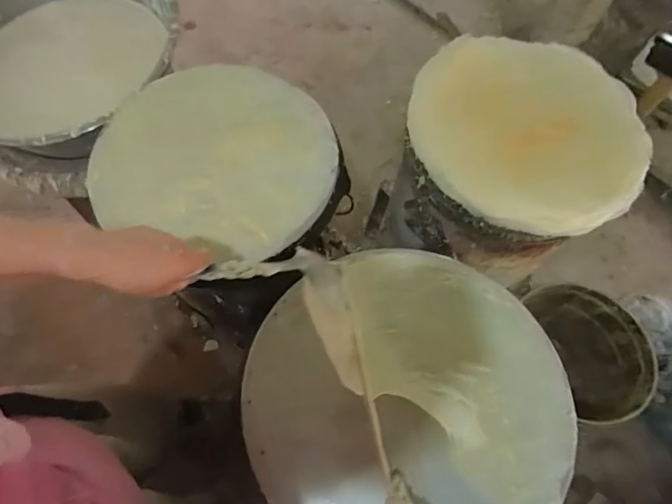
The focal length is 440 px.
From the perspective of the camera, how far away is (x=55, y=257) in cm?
37.8

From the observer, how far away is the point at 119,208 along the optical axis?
62.9 cm

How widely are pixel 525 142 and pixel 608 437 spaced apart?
38.27 inches

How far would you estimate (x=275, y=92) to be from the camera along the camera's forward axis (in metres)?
0.75

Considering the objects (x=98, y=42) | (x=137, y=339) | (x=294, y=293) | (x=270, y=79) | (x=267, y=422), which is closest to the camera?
(x=267, y=422)

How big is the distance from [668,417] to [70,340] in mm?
1746

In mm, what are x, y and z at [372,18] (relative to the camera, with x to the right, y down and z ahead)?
(149, -995, 1902)

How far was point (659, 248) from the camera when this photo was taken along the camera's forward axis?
1547 millimetres

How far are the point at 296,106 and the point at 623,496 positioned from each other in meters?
1.25

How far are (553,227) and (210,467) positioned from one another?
36.04 inches

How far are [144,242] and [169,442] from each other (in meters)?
0.86

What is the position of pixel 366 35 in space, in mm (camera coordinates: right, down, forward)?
(121, -903, 1867)

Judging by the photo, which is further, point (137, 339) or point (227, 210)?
point (137, 339)

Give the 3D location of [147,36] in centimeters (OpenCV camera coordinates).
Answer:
(-46.5, -53.1, 105.9)

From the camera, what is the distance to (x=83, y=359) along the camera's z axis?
51.63 inches

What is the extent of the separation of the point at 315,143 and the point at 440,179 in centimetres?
20.8

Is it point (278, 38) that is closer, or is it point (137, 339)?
point (137, 339)

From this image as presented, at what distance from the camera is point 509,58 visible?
78.6cm

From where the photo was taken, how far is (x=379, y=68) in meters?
1.77

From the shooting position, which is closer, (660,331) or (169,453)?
(169,453)

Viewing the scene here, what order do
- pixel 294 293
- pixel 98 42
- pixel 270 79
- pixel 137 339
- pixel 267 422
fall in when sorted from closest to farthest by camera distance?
1. pixel 267 422
2. pixel 294 293
3. pixel 270 79
4. pixel 98 42
5. pixel 137 339

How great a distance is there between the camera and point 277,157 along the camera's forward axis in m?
0.70

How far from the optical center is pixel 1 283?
1.34m
